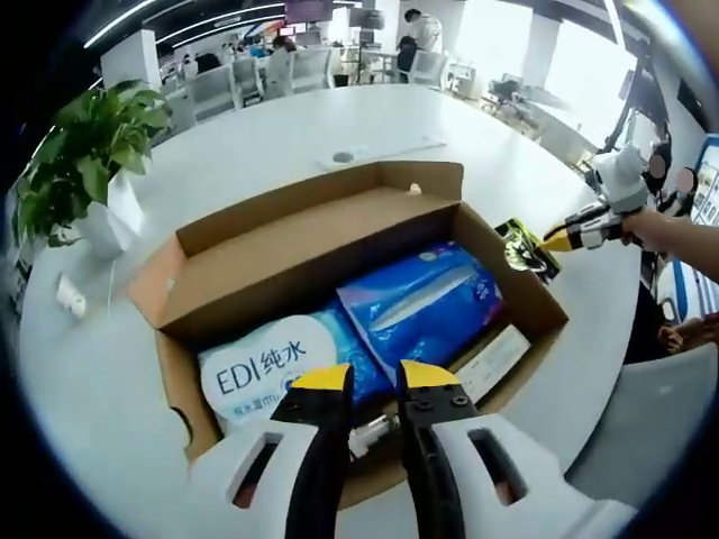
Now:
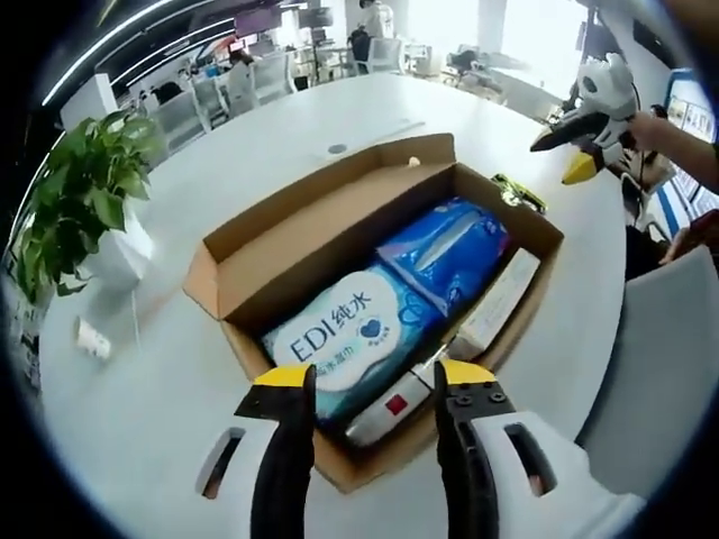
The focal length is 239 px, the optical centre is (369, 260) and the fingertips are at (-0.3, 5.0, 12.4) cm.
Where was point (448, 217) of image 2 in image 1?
[432, 269]
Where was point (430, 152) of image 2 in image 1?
[435, 182]
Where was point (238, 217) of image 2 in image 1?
[209, 217]
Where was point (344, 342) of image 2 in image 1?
[266, 390]
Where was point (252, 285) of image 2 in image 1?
[192, 301]
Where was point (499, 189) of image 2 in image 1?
[504, 242]
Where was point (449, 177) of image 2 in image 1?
[449, 217]
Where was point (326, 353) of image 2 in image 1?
[246, 394]
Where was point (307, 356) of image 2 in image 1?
[228, 390]
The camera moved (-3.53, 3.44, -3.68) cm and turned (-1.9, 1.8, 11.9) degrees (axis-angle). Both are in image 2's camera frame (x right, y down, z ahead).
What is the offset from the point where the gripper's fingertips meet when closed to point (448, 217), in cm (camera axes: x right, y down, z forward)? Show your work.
Match in image 1: (432, 269)
Lens distortion: small
Without the rotation = (432, 269) rotated by (1.9, -1.8, -11.9) degrees = (424, 249)
Disparity in y = 249 - 217 = 32 px
Pixels from centre = 249 - 260 = -11 px
Depth = (focal length · move down - pixels from centre · move ahead) / disparity = (239 · 3.44 - (-11) · (-3.68)) / 32 = (822.16 - 40.48) / 32 = 781.68 / 32 = 24.4 cm
Right of the camera ≈ 8.5 cm
Down from the camera ≈ -4.6 cm
Offset = (right, down, depth) - fingertips = (8.5, -4.6, 24.4) - (-0.3, 5.0, 12.4) = (8.8, -9.6, 12.0) cm
Would the fingertips close on that exact spot? no
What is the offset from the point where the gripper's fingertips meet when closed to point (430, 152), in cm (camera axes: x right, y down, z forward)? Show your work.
Match in image 1: (435, 182)
Lens distortion: too large to triangulate
Estimated depth ≈ 27.8 cm
Right of the camera ≈ 7.9 cm
Down from the camera ≈ -13.9 cm
Offset = (right, down, depth) - fingertips = (7.9, -13.9, 27.8) - (-0.3, 5.0, 12.4) = (8.2, -18.9, 15.4) cm
Would the fingertips close on that exact spot? no
